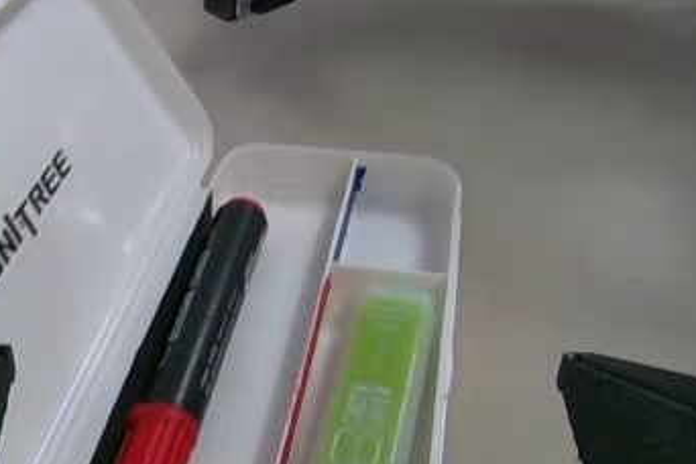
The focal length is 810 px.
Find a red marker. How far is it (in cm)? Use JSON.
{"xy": [165, 422], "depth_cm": 21.4}
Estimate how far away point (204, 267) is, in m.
0.25
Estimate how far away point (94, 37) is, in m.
0.26
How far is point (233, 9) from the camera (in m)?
0.35
